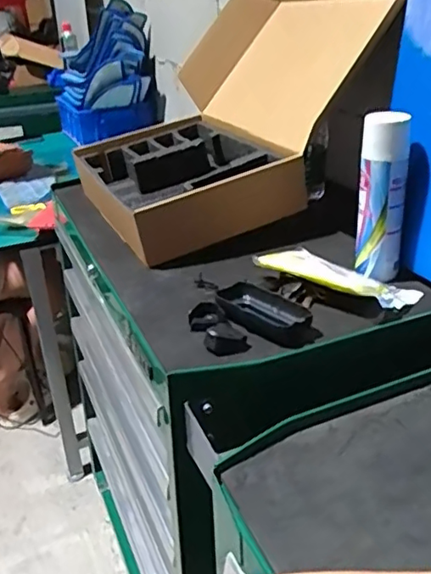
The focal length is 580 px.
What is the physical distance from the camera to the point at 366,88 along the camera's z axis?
834 mm

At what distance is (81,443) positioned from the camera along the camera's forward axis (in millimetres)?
1586

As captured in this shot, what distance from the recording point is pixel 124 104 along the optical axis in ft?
5.657

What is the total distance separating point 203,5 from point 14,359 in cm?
118.6

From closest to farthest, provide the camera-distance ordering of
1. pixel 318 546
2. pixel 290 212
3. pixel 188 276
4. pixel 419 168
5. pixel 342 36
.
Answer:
pixel 318 546
pixel 419 168
pixel 188 276
pixel 290 212
pixel 342 36

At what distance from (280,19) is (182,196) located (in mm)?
476

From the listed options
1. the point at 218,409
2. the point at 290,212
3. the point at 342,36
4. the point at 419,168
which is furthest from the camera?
the point at 342,36

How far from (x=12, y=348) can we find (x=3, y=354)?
49 millimetres

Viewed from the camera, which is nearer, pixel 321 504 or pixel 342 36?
pixel 321 504

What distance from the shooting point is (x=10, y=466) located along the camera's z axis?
5.642ft

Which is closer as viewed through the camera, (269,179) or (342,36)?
(269,179)

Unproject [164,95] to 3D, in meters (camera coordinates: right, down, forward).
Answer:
(-0.157, -0.586, 1.732)

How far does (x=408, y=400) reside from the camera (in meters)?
0.513

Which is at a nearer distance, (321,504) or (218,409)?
(321,504)

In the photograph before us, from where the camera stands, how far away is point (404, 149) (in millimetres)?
647

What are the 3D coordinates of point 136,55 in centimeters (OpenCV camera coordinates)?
(-22.4, -65.4, 159.3)

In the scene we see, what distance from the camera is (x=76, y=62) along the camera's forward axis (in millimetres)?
1828

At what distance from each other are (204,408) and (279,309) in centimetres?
15.1

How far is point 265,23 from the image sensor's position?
1.024 m

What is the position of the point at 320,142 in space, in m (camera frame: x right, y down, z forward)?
(0.165, -0.227, 0.904)

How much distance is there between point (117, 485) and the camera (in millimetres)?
1150

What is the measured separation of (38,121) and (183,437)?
1.926 meters

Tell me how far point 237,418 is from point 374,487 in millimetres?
174
